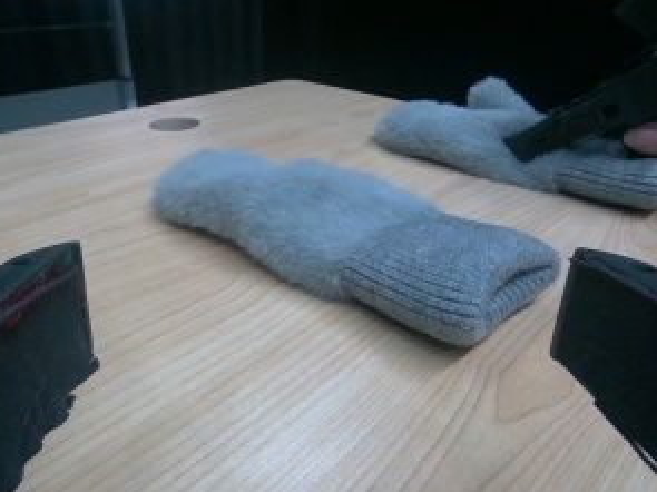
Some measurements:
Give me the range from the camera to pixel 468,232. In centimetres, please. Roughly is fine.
22
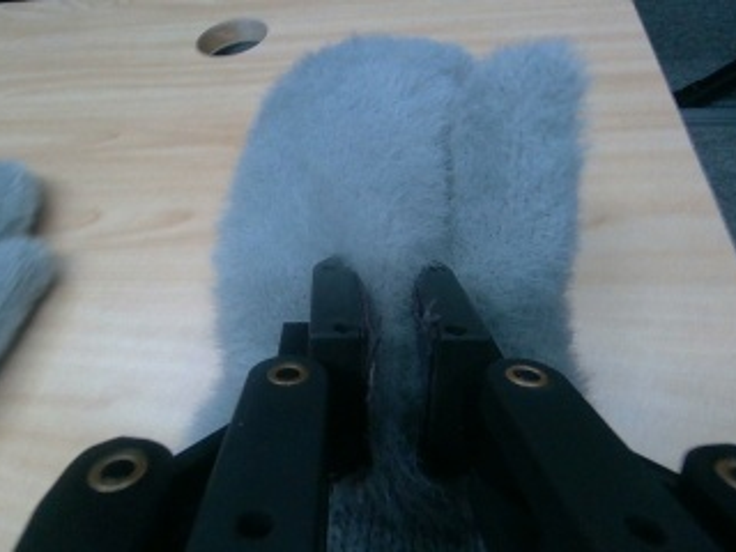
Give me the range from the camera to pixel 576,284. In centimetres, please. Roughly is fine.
19
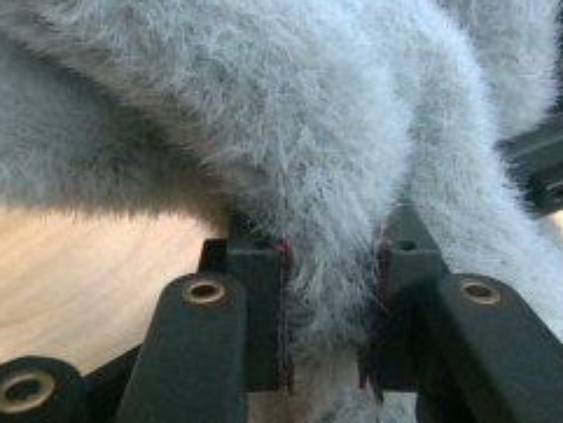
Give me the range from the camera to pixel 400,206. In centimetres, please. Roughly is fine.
9
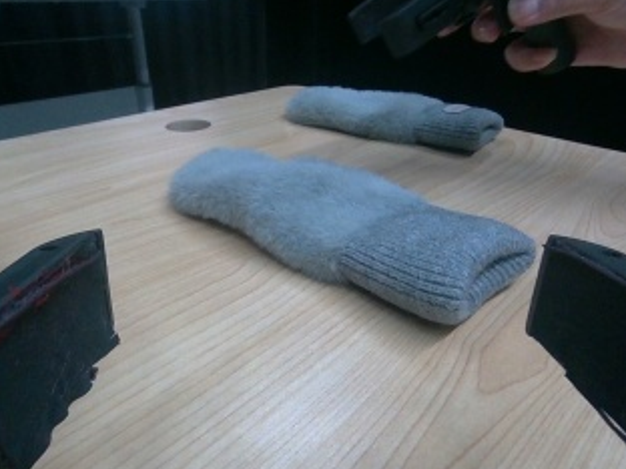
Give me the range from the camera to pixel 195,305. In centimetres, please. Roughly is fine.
21
